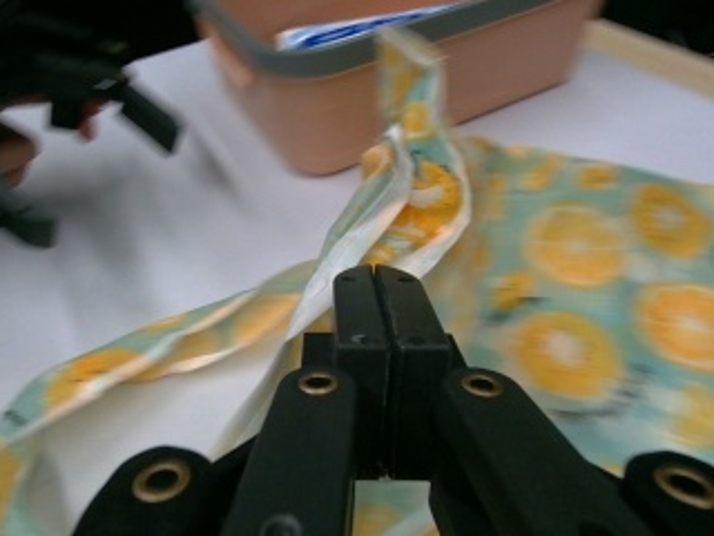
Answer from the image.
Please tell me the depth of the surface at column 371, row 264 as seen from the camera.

Maybe 4.9in.

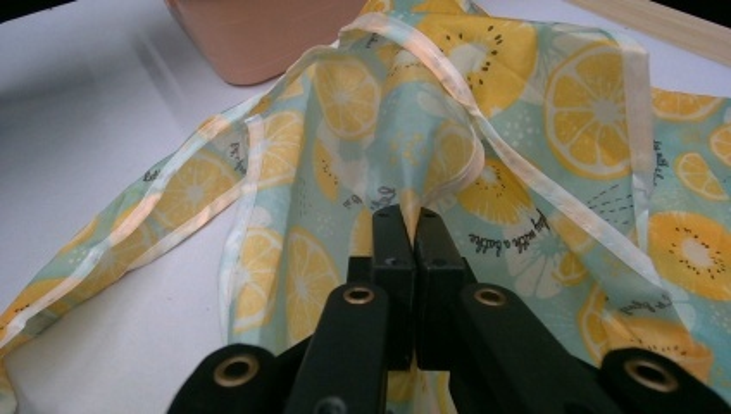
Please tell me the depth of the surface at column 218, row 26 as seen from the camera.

Maybe 9.8in.

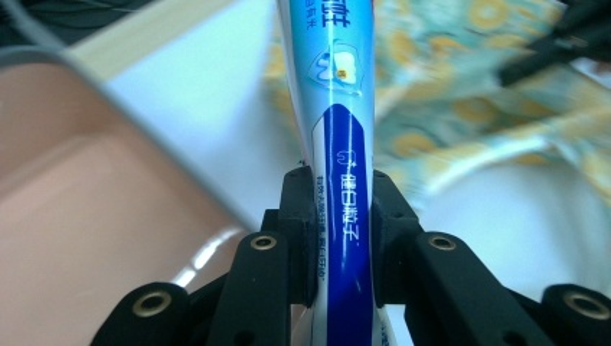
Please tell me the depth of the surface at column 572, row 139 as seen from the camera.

Maybe 10.0in.

